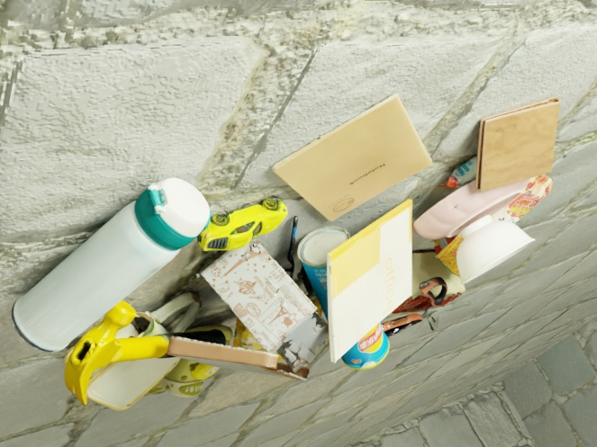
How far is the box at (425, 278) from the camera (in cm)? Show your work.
Edges: (393, 313), (465, 287)
Real size across the line of sight: about 12.3 cm
Apparent size = sqrt((465 - 393)^2 + (313 - 287)^2) = 77 px
Focal length: about 830 px
Depth = focal length * real size / apparent size = 830 * 12.3 / 77 = 132.6 cm
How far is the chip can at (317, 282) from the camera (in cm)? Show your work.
Edges: (315, 229), (369, 369)
Real size across the line of sight: about 19.9 cm
Apparent size = sqrt((369 - 315)^2 + (369 - 229)^2) = 150 px
Depth = focal length * real size / apparent size = 830 * 19.9 / 150 = 110.1 cm
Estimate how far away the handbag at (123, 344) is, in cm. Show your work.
Edges: (79, 401), (195, 293)
Real size across the line of sight: about 20.1 cm
Apparent size = sqrt((195 - 79)^2 + (401 - 293)^2) = 158 px
Depth = focal length * real size / apparent size = 830 * 20.1 / 158 = 105.6 cm
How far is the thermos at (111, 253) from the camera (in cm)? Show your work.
Edges: (23, 337), (198, 189)
Real size across the line of sight: about 21.9 cm
Apparent size = sqrt((198 - 23)^2 + (337 - 189)^2) = 229 px
Depth = focal length * real size / apparent size = 830 * 21.9 / 229 = 79.4 cm
